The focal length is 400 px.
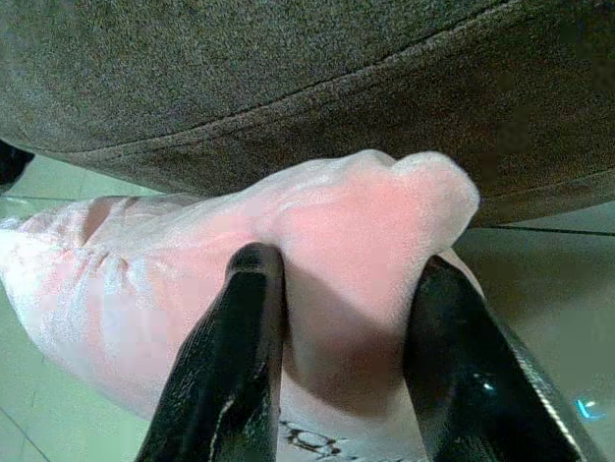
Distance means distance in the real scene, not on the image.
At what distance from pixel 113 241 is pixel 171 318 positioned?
7.6 centimetres

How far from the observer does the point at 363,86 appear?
0.108 m

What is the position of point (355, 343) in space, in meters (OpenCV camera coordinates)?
(0.010, 0.023, 0.080)

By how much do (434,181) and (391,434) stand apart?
0.063 meters

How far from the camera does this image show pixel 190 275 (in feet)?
0.425

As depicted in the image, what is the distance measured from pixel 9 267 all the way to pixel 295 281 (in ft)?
0.722

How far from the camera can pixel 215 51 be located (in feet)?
0.397

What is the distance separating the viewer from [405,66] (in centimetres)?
10.4

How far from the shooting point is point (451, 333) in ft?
0.213

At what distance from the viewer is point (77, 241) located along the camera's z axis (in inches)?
8.12

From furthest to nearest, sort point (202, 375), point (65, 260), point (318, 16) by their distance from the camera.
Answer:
1. point (65, 260)
2. point (318, 16)
3. point (202, 375)

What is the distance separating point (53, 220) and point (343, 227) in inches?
8.22

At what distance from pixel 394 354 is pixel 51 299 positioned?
0.191 m

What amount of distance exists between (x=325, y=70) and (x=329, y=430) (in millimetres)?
94

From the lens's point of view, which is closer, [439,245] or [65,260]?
[439,245]

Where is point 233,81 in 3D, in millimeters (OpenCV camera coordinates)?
(-23, -47, 125)

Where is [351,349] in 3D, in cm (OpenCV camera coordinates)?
(0.9, 2.4, 8.1)

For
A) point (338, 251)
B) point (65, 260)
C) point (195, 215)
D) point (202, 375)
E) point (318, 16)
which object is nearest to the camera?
point (202, 375)

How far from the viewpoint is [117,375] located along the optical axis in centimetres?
17.0

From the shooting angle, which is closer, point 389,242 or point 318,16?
point 389,242

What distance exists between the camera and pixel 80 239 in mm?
206

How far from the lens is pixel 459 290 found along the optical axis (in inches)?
2.76

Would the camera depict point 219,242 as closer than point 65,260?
Yes
